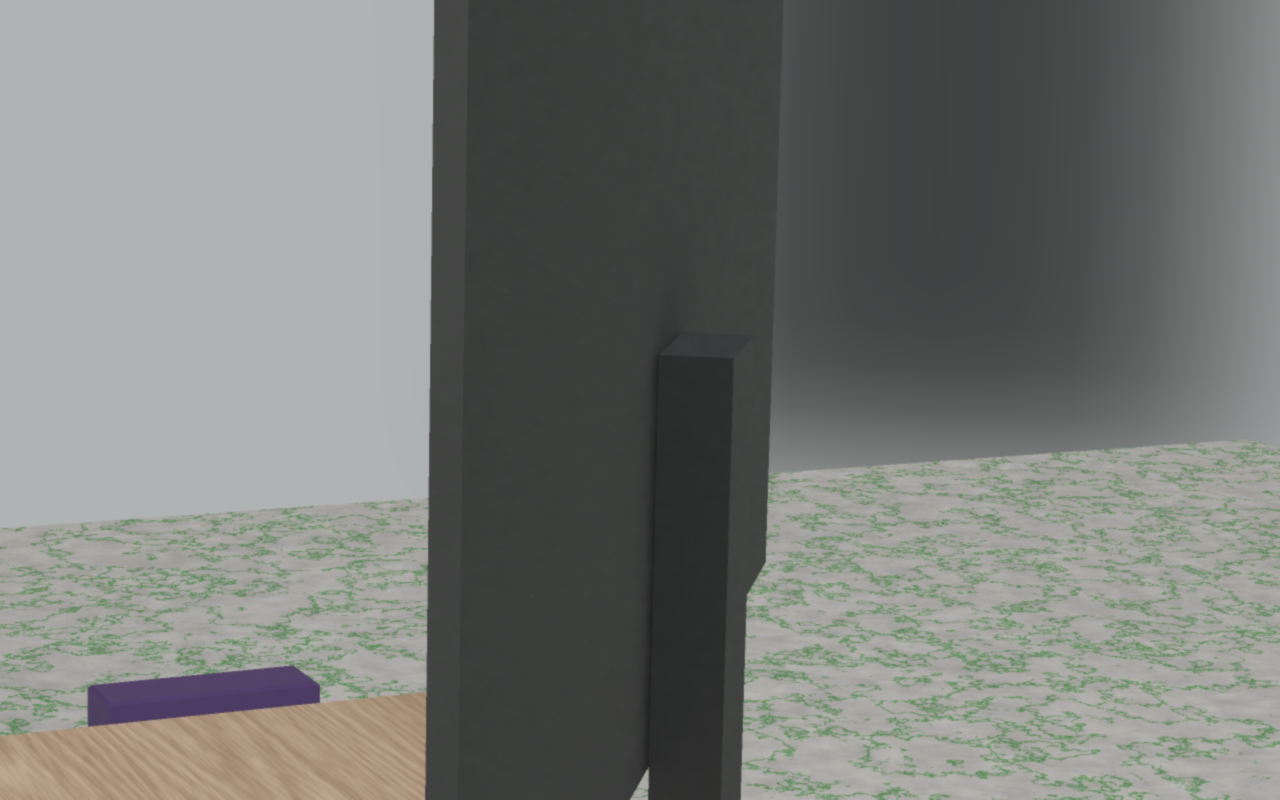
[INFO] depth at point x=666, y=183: 37 inches
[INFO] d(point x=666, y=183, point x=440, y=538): 12 inches
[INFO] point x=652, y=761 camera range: 38 inches
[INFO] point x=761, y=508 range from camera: 50 inches
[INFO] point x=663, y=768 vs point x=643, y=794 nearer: point x=663, y=768
